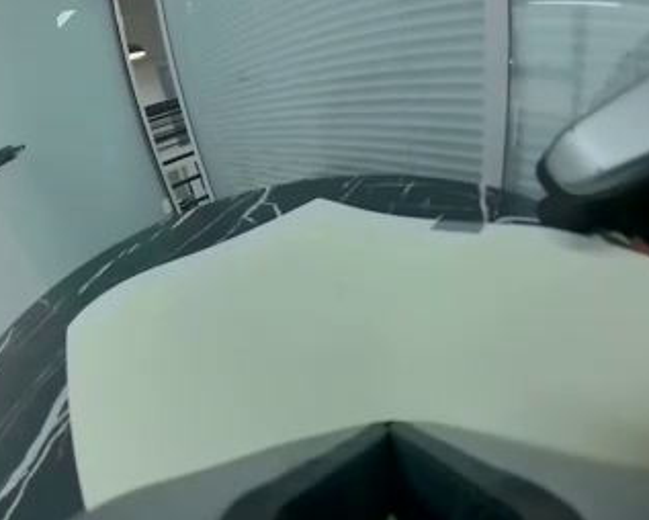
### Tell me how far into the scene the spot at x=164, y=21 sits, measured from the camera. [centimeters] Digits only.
91

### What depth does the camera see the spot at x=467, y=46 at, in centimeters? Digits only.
37

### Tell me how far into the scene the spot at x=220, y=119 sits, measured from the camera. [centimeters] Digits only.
95

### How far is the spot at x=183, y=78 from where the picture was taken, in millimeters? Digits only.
1000

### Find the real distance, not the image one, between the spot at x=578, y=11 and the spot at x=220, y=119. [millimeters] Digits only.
965

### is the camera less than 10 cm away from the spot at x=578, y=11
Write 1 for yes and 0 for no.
0

